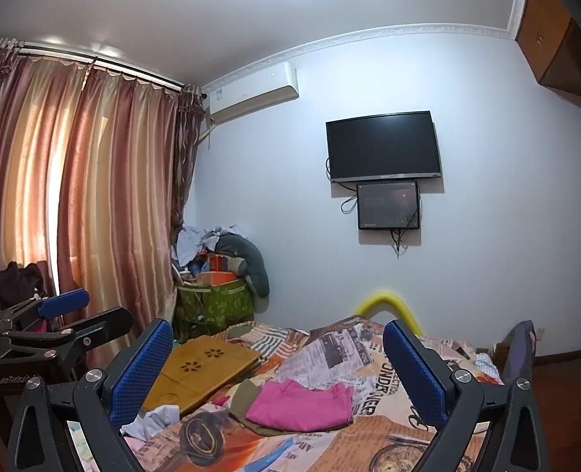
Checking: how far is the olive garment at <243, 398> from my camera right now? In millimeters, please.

570 millimeters

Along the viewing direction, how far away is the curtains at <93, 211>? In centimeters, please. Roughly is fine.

130 centimeters

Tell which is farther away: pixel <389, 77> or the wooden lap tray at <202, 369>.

pixel <389, 77>

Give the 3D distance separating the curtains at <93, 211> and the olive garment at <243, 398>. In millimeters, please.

1542 millimeters

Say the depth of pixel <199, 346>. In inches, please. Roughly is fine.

38 inches

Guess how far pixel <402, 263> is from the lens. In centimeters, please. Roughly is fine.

152 centimeters

